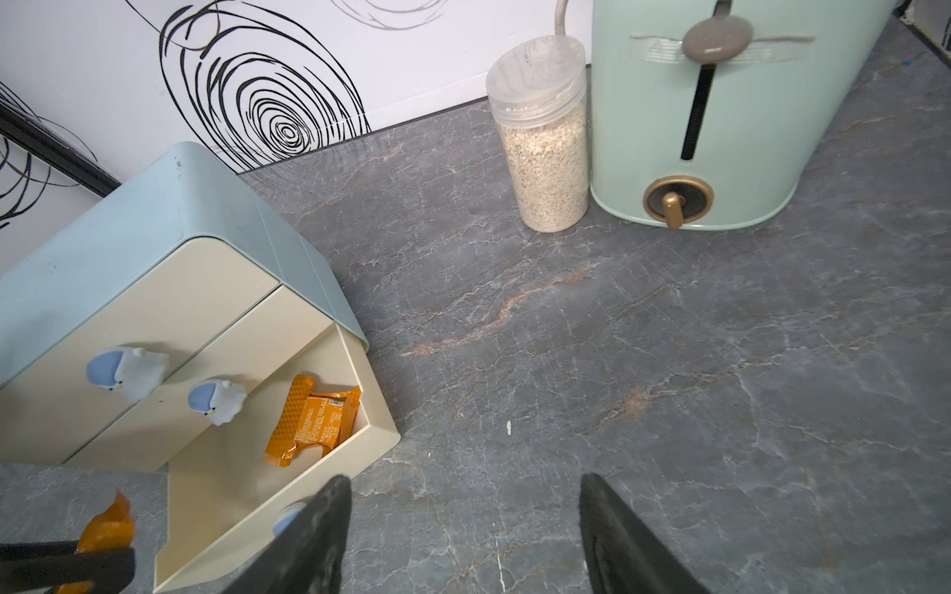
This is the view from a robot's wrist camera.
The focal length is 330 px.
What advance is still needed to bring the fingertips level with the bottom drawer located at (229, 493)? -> About 12.0 cm
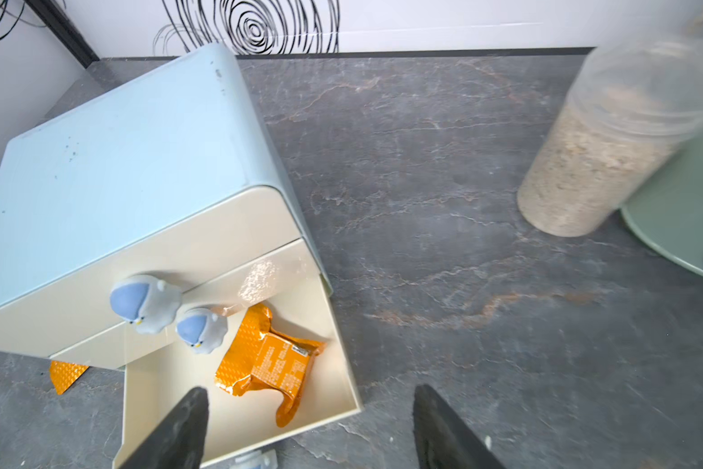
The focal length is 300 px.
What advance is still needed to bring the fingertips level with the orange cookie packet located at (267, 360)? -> About 10.6 cm
